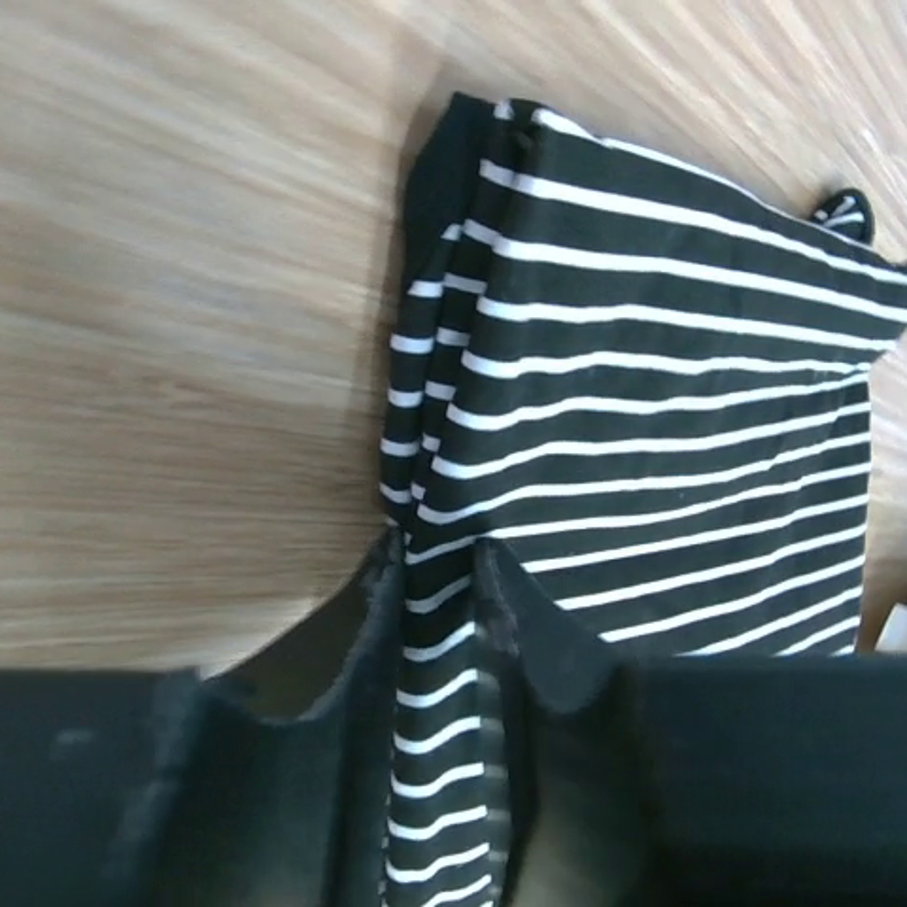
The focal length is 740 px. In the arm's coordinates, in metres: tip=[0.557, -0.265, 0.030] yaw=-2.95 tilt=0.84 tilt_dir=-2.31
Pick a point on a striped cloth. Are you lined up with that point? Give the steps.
Striped cloth: pixel (635, 350)
Spot straight below the gripper: (442, 548)
Error right in the picture ~ 0.051 m
Error up in the picture ~ 0.033 m
Picture right, in the arm's axes = (cos(yaw), sin(yaw)) = (cos(-2.95), sin(-2.95)) = (-0.982, -0.190)
Picture up, in the arm's axes = (-sin(yaw), cos(yaw)) = (0.190, -0.982)
Move = error right * picture right + error up * picture up = 0.051 * (-0.982, -0.190) + 0.033 * (0.190, -0.982) = (-0.044, -0.042) m
New position = tip + move = (0.557, -0.265) + (-0.044, -0.042) = (0.513, -0.307) m
Length of the move = sqrt((-0.044)**2 + (-0.042)**2) = 0.061 m
Lined up (within 0.02 m)? 0.061 >= 0.02, so no
